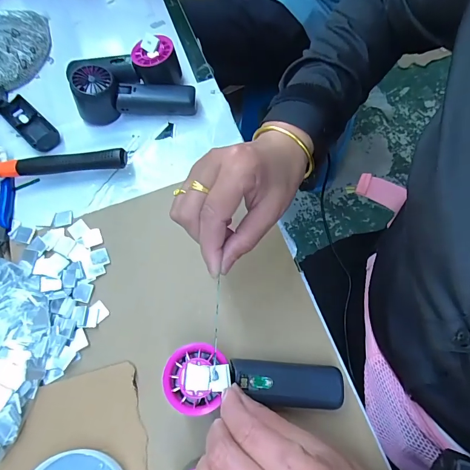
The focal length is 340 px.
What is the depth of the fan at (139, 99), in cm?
45.2
